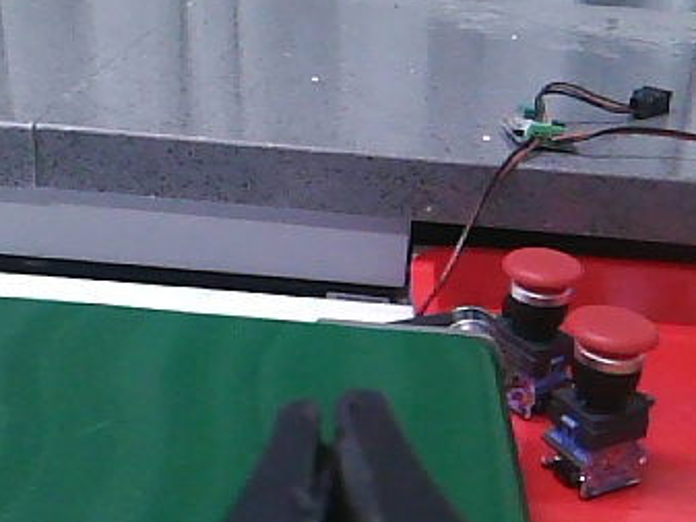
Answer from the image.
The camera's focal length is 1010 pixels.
depth to the spot at pixel (451, 388) (millimetres): 395
the spot at pixel (42, 211) depth (millimetres): 609
the spot at pixel (459, 347) / the spot at pixel (42, 211) distance (millimetres): 303
the spot at pixel (3, 176) distance from viewpoint (millimetres): 589
